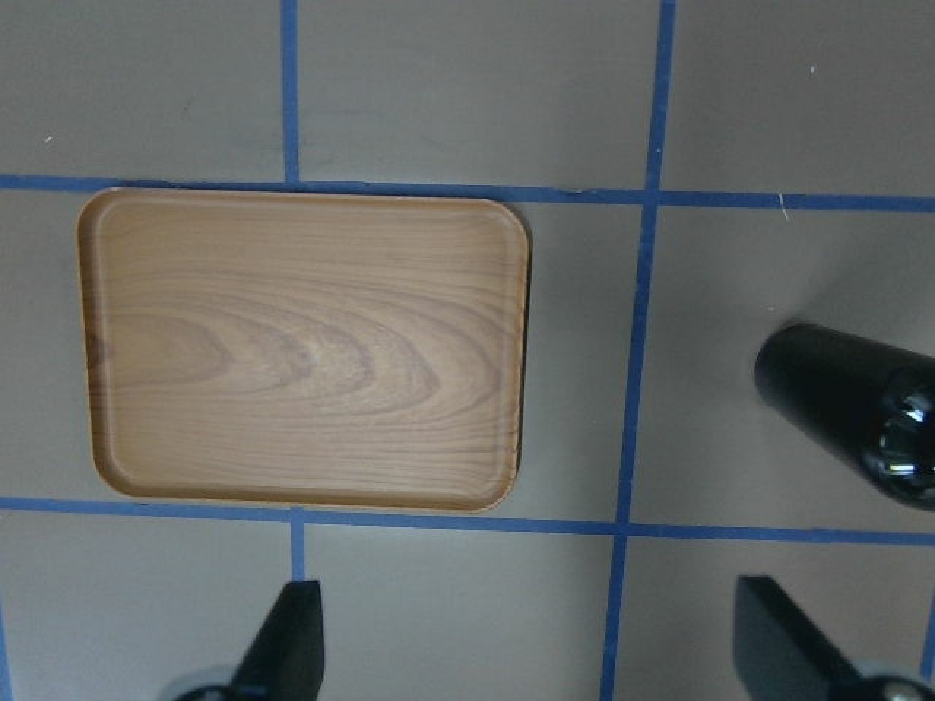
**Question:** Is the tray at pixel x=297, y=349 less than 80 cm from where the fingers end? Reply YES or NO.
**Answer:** YES.

